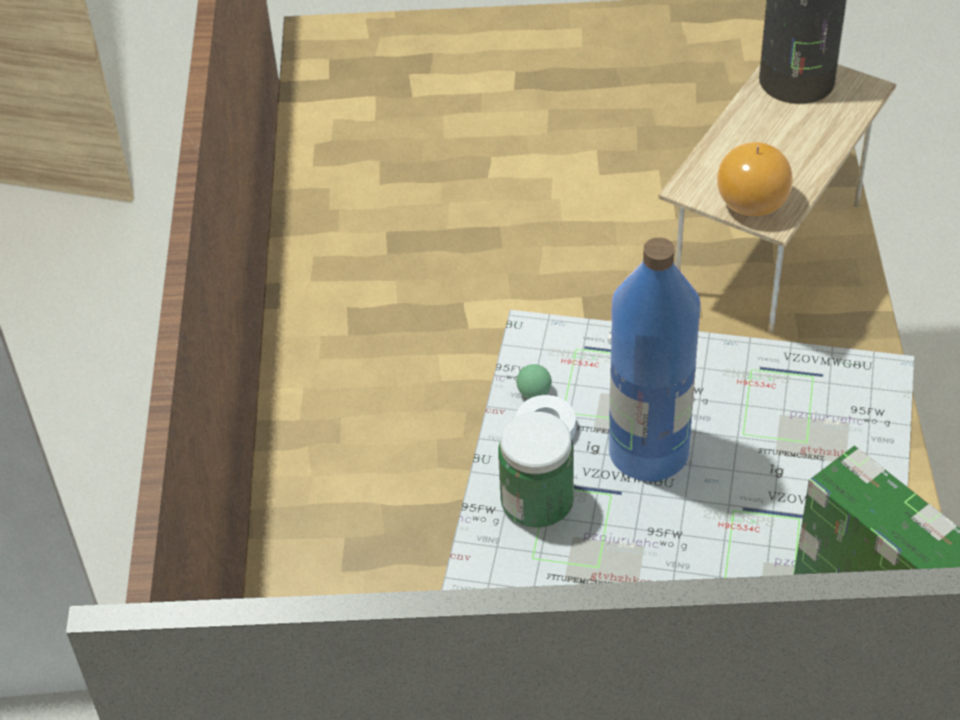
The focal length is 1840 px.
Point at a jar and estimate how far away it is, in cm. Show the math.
Position in the image: (536, 469)
Endpoints: (536, 412), (536, 526)
Apparent size = 526 − 412 = 114 px
Real size ≈ 12.2 cm
Distance from the camera = focal length × real size ÷ apparent size = 1840 × 12.2 ÷ 114 = 196.9 cm
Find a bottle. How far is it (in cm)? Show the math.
Position in the image: (653, 366)
Endpoints: (610, 357), (696, 361)
Apparent size = √((696 − 610)² + (361 − 357)²) = 86 px
Real size ≈ 8.6 cm
Distance from the camera = focal length × real size ÷ apparent size = 1840 × 8.6 ÷ 86 = 184.0 cm
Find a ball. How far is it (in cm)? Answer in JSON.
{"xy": [534, 381], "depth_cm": 202.1}
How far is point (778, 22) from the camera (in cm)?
202.7
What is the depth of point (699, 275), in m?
2.169
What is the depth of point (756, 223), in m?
1.973
